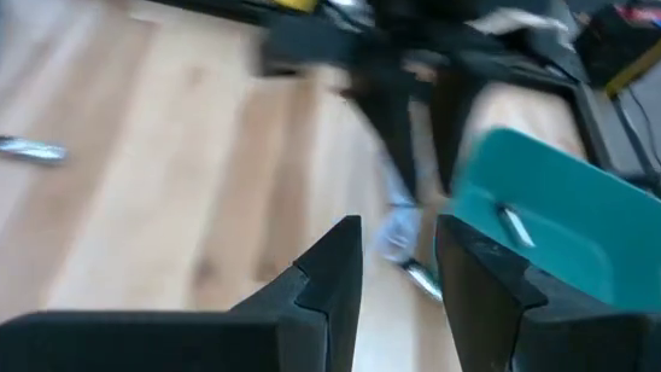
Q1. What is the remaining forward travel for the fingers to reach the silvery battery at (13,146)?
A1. 7.4in

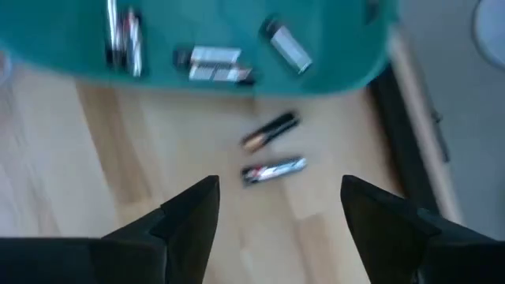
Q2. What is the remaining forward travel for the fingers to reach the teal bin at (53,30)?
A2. 3.1in

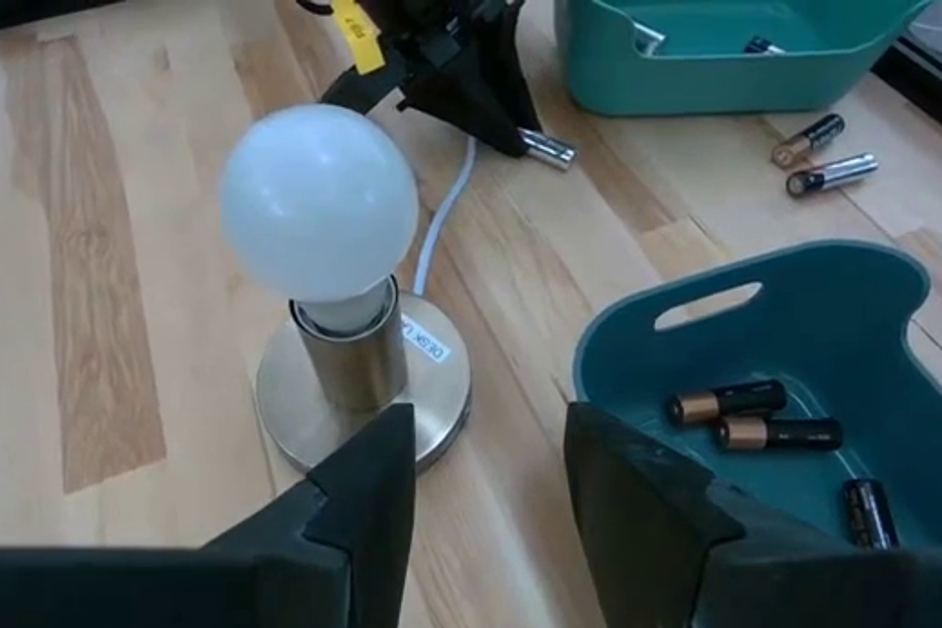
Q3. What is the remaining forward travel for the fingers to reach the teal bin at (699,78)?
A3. 11.0in

